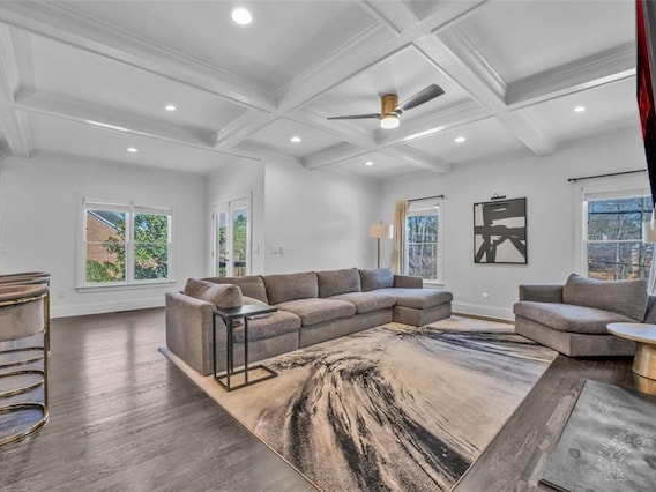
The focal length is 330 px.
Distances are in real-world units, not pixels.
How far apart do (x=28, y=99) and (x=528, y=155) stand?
656cm

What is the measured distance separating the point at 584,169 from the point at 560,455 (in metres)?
4.40

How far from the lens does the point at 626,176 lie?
176 inches

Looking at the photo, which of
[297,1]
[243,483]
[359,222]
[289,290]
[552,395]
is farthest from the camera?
[359,222]

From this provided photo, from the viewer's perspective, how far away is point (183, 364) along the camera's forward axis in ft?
10.8

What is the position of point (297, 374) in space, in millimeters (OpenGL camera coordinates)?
(-282, -1172, -3018)

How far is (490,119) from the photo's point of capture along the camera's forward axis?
13.5 ft

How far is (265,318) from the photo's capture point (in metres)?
3.44

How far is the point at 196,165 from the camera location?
247 inches

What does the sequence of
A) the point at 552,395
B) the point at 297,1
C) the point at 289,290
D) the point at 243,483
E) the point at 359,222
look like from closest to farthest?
the point at 243,483, the point at 297,1, the point at 552,395, the point at 289,290, the point at 359,222

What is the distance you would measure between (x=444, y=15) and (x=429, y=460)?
8.84 ft

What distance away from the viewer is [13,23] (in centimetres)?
215

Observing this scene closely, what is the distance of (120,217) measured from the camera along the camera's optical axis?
615 cm

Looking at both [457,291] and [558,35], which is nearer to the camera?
[558,35]

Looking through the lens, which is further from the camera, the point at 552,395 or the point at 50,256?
the point at 50,256

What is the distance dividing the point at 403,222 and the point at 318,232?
1.88 metres

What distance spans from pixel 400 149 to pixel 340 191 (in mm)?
1761

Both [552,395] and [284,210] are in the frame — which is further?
[284,210]

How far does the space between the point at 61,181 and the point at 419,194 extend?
6.45 meters

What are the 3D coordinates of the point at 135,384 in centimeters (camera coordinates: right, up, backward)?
(-165, -119, -282)

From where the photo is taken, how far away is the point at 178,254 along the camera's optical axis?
6.81 metres

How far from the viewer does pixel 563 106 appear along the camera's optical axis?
3784 millimetres

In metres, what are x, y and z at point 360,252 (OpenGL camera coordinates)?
(0.69, -0.14, -7.11)
